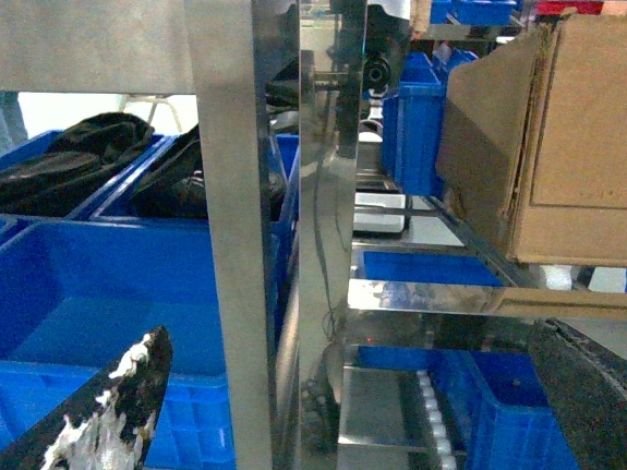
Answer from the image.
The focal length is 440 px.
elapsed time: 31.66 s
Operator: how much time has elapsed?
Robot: 31.66 s
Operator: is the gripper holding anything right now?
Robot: no, there's nothing between its fingers.
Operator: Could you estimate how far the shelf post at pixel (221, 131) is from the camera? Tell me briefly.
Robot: The depth of the shelf post at pixel (221, 131) is 27.3 cm.
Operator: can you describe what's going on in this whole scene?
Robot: the camera is looking at a metal rack with shiny upright posts and crossbars. there are blue plastic bins on the left and lower right, with black wrapped items behind the left one and a big cardboard box at the upper right. dark gripper fingers poke in at the bottom corners.
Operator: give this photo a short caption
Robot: metal rack with blue bins and cardboard
